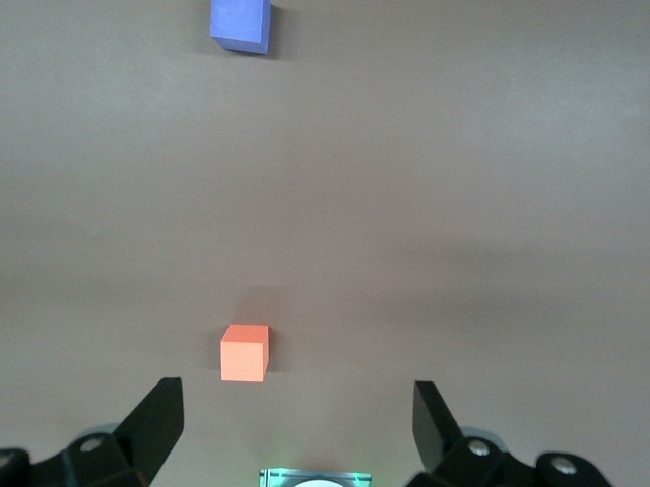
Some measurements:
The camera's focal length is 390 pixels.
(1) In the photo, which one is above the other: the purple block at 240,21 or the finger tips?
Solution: the purple block at 240,21
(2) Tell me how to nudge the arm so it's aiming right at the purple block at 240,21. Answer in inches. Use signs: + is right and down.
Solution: [-3.5, -11.3]
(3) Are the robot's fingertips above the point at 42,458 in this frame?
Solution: yes
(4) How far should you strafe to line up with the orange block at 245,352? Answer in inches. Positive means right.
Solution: -4.1
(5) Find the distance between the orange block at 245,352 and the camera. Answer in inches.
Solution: 22.2
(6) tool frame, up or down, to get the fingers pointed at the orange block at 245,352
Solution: down
